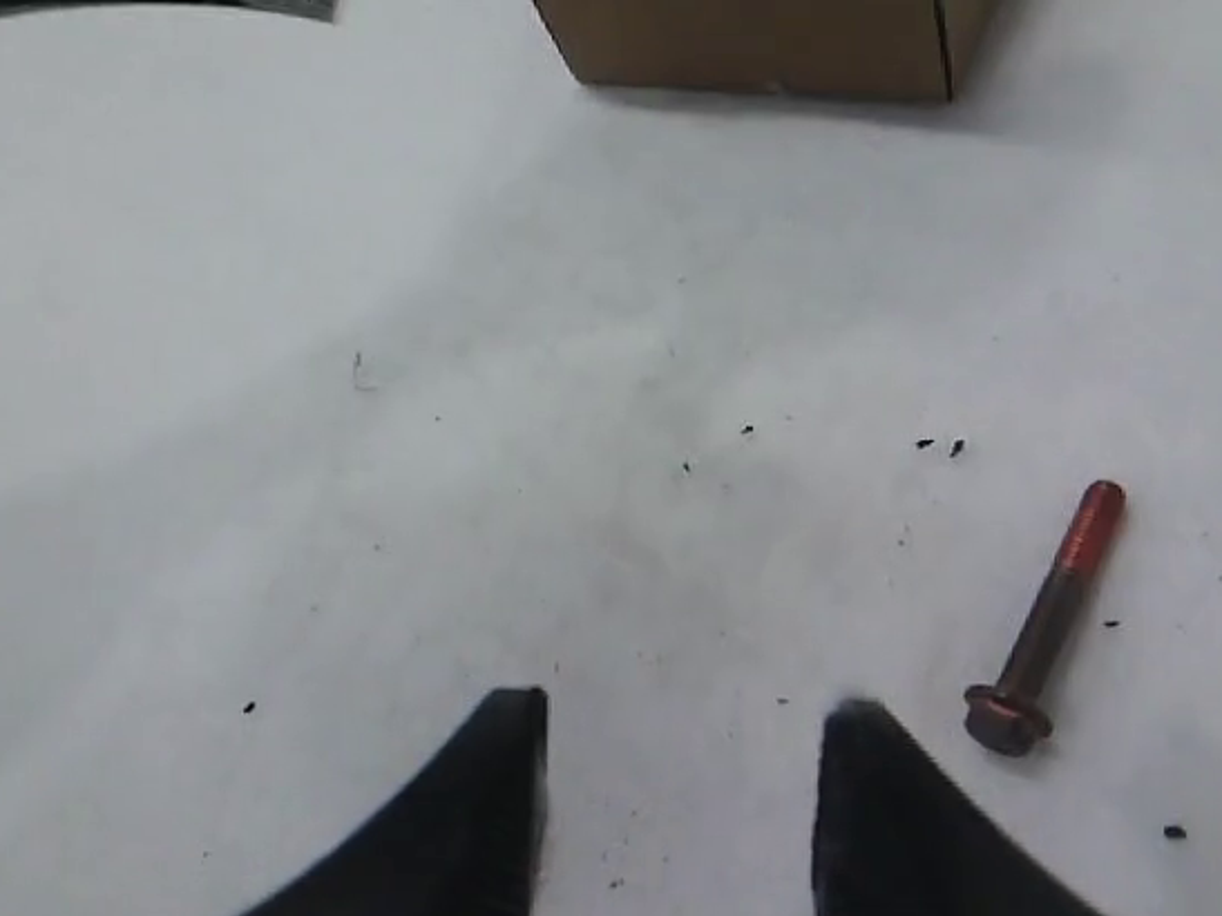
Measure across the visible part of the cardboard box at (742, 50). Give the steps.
Real span ≈ 14.7 cm
Opposite edges: (559, 50), (975, 50)
Span in the image = 975 - 559 = 416 px
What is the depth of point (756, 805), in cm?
27.4
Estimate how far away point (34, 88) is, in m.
0.55
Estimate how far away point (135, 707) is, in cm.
35.2
